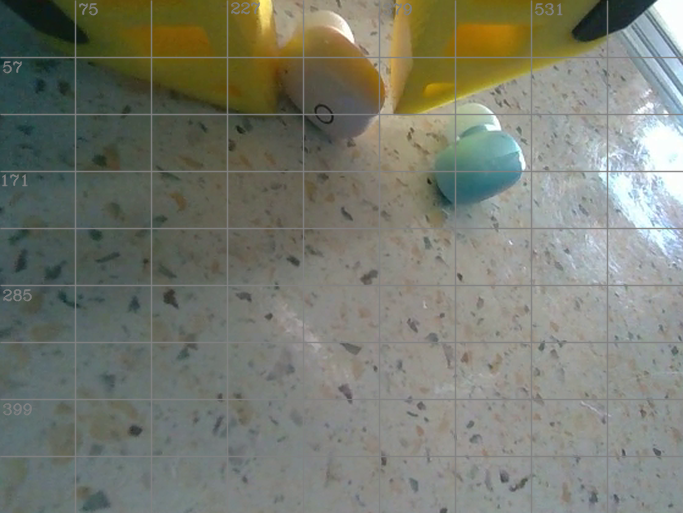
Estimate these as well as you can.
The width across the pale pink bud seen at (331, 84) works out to 1.6cm.
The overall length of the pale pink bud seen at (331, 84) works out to 2.3cm.
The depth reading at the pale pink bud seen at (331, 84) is 8.8cm.
